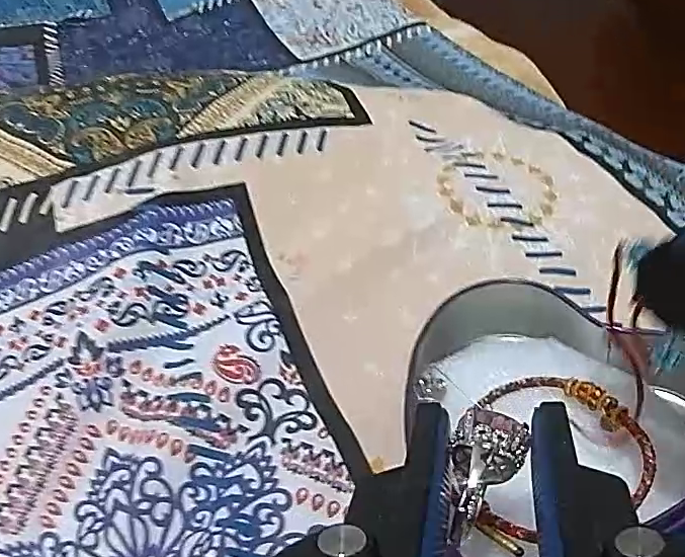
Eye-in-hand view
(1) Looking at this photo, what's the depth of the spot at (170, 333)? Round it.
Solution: Depth: 22 centimeters.
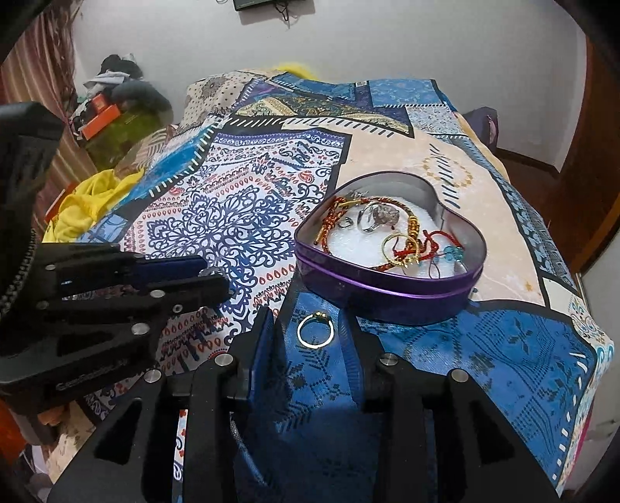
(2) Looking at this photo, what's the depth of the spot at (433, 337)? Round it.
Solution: Depth: 10 centimeters.
